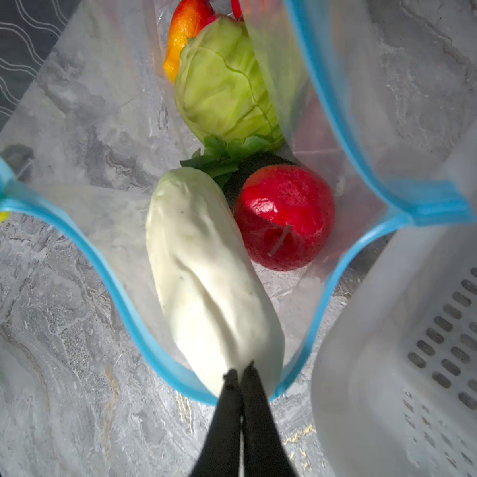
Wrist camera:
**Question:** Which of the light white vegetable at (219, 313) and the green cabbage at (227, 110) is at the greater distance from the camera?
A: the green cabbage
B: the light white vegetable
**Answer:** A

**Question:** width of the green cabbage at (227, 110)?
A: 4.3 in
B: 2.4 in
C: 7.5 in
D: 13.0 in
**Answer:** B

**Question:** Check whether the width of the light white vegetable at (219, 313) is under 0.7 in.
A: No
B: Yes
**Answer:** A

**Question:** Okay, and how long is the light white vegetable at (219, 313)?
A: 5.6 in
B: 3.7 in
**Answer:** B

